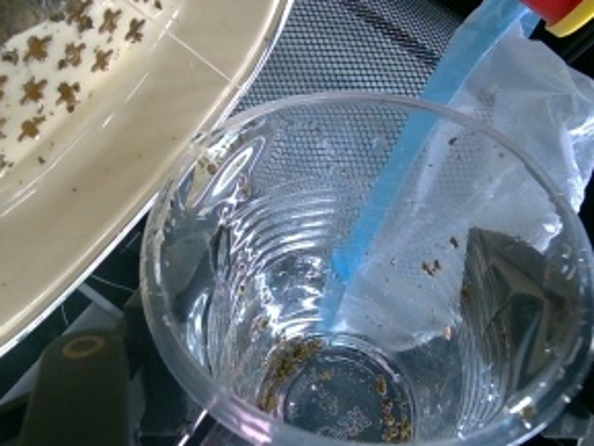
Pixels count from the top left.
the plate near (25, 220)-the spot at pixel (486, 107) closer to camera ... plate near (25, 220)
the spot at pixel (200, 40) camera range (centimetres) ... 13.1
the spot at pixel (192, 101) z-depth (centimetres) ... 13.6
